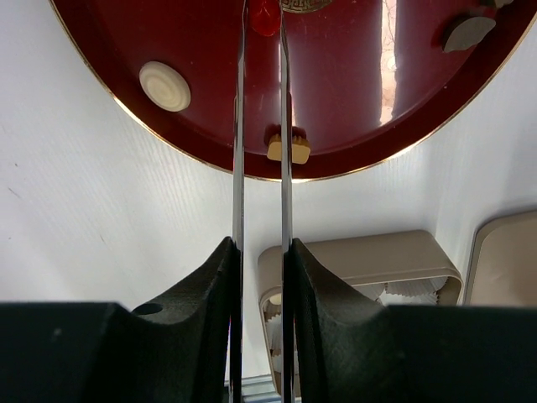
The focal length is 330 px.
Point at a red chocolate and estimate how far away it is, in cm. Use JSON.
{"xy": [265, 20], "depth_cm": 20.7}
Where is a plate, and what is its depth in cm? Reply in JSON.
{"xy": [360, 101], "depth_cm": 25.0}
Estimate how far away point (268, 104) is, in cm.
24.9
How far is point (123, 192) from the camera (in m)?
0.288
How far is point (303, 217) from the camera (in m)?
0.313
